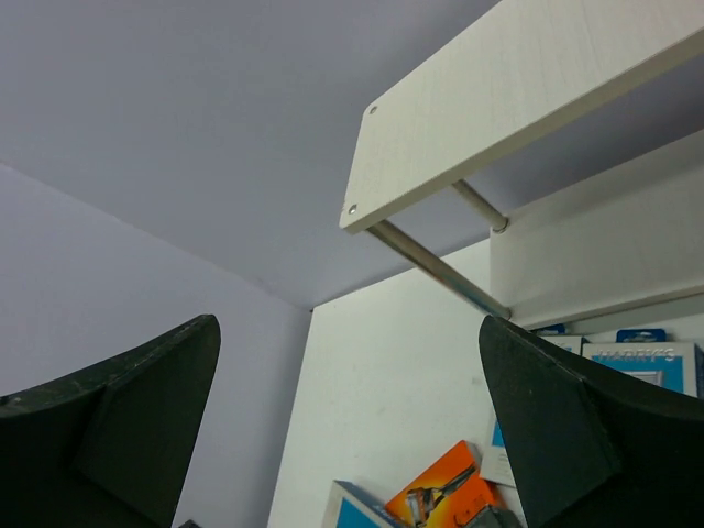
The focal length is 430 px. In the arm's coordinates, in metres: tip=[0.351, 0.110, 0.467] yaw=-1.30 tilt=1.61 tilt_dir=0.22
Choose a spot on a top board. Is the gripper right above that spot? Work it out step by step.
Top board: pixel (539, 63)
Spot straight below the gripper: right of the picture
Offset right in the picture ~ 0.092 m (as if seen from straight overhead; perspective puts the point's pixel left of the landing spot)
Offset up in the picture ~ 0.250 m
Picture right, in the arm's axes = (cos(yaw), sin(yaw)) = (cos(-1.30), sin(-1.30)) = (0.267, -0.964)
Picture up, in the arm's axes = (-sin(yaw), cos(yaw)) = (0.964, 0.267)
Move = offset right * picture right + offset up * picture up = 0.092 * (0.267, -0.964) + 0.250 * (0.964, 0.267) = (0.266, -0.022) m
Target = tip + move = (0.351, 0.110) + (0.266, -0.022) = (0.617, 0.088) m
Distance to move = sqrt(0.266**2 + (-0.022)**2) = 0.267 m
Lined up (within 0.02 m)? 0.267 >= 0.02, so no
